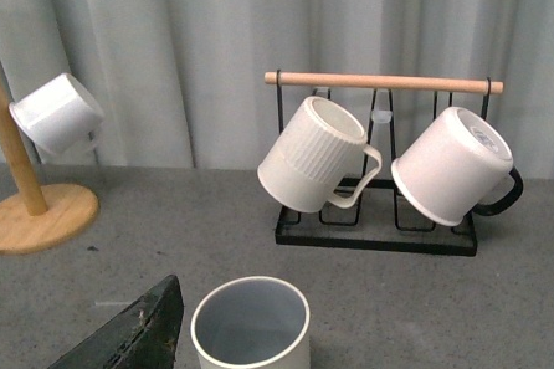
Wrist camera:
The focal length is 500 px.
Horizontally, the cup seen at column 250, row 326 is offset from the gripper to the left.
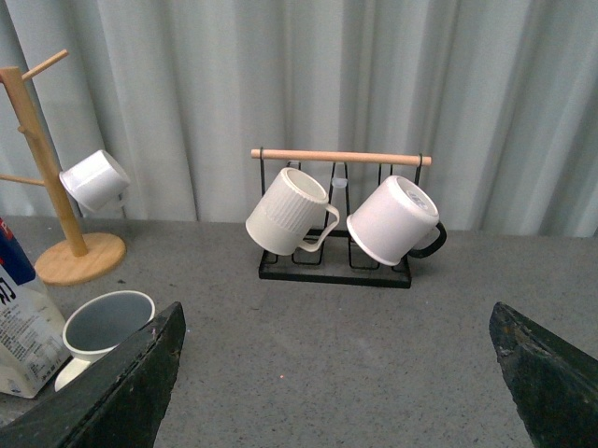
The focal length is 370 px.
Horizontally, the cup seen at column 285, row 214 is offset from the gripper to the left.
